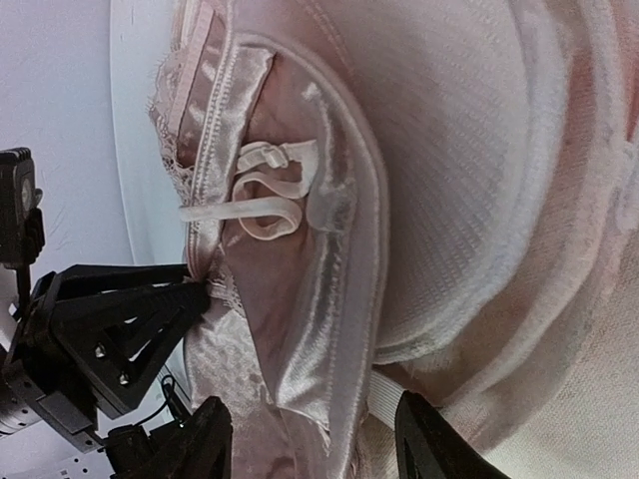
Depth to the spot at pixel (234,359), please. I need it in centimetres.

It's 16.5 cm away.

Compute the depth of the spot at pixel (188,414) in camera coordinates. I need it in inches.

I'd say 17.4 in.

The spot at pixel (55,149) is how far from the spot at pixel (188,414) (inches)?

~17.1 in

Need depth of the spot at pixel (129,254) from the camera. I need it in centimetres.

It's about 50.6 cm away.

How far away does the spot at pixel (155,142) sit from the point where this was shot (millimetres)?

272 mm or so.

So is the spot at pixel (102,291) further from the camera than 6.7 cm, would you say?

yes

